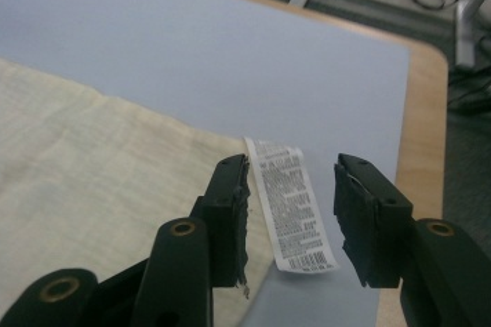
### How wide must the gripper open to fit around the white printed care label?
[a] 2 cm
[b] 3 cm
[b]

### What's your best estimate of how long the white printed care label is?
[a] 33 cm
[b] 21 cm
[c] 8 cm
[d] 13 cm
[c]

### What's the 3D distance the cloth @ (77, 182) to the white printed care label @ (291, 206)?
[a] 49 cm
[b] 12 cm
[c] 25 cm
[b]

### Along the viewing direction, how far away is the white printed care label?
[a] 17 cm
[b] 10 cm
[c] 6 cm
[a]

